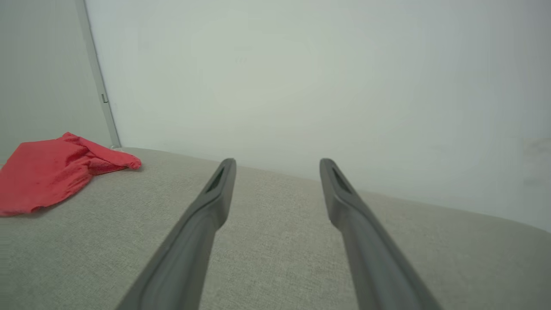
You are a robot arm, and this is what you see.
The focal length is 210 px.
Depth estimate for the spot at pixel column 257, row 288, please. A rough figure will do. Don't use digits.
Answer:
two hundred twenty-seven millimetres
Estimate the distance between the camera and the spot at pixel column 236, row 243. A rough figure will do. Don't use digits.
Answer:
two hundred eighty-two millimetres
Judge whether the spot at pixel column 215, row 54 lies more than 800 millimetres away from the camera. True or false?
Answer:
false
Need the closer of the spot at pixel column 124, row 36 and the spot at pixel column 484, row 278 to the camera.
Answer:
the spot at pixel column 484, row 278
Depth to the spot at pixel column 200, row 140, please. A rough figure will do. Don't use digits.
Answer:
seven hundred sixty-five millimetres
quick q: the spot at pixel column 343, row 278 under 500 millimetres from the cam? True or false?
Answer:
true
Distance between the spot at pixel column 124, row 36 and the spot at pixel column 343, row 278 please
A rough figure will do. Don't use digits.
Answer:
nine hundred sixty-six millimetres
